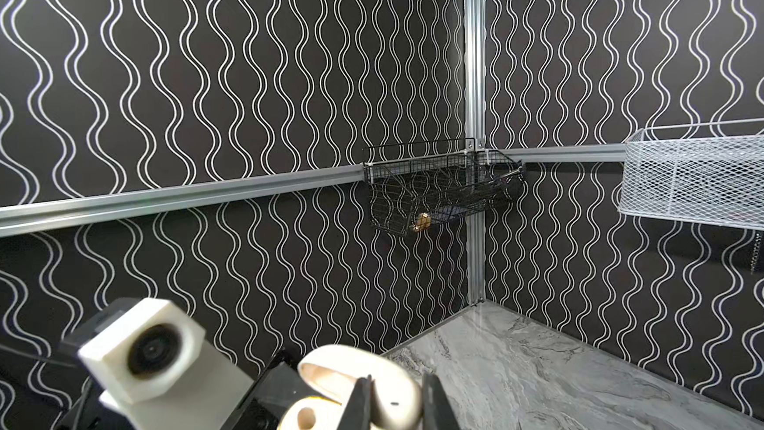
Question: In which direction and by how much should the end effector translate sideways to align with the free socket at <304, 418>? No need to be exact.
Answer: 3 cm to the left.

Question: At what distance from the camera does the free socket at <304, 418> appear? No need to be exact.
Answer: About 12 cm.

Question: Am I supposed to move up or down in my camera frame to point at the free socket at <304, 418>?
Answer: Down.

